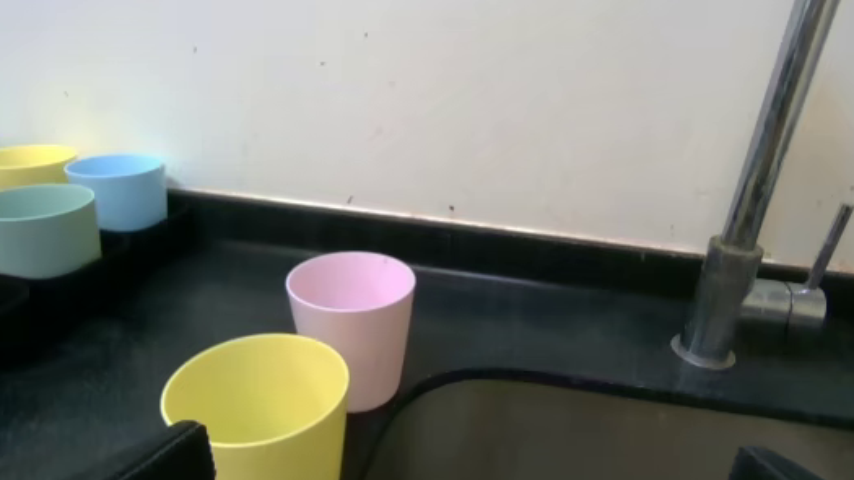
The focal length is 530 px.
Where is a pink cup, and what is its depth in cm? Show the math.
Position in the image: (350, 287)
Endpoints: (351, 253), (351, 410)
Apparent size = 410 - 253 = 157 px
Real size ≈ 9.8 cm
Distance from the camera = focal length * real size / apparent size = 530 * 9.8 / 157 = 33.1 cm
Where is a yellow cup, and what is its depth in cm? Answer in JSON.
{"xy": [264, 386], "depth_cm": 26.2}
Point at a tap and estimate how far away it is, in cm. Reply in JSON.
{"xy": [734, 295], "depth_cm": 37.1}
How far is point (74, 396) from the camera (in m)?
0.33
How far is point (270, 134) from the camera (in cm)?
49.0
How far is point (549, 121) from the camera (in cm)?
45.0
